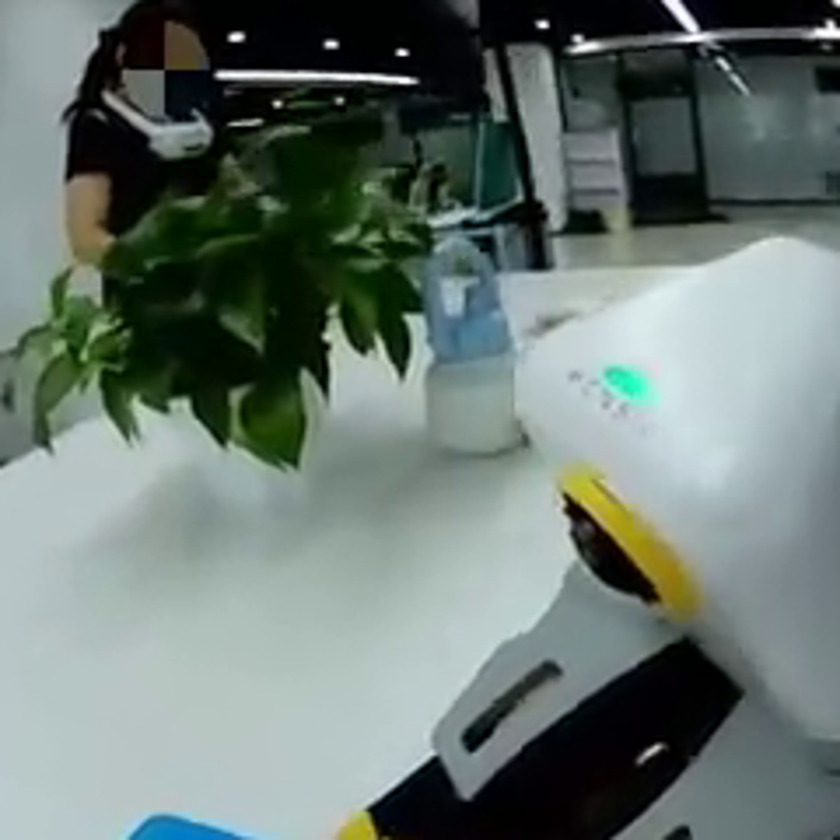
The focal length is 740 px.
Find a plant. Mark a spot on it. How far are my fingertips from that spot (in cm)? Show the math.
Where the fingertips would meet: at (412, 826), depth ≈ 11.6 cm
Plant: at (232, 281), depth ≈ 54.4 cm
Forward = object depth − fingertip depth = 54.4 − 11.6 = 42.8 cm
Right of the fingertips ≈ -12.5 cm
Down from the fingertips ≈ -21.1 cm
Distance = √(forward² + right² + down²) = √(42.8² + (-12.5)² + (-21.1)²) = 49.3 cm
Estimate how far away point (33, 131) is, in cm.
250.6
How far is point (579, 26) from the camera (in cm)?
479.9
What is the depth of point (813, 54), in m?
4.314
